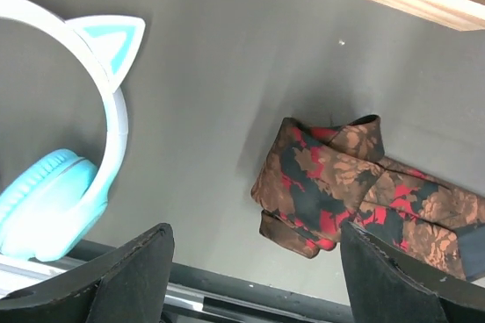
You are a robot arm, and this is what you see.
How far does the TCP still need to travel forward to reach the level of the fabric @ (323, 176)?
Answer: Roughly 6.8 cm
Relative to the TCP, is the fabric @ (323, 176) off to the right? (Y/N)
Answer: Y
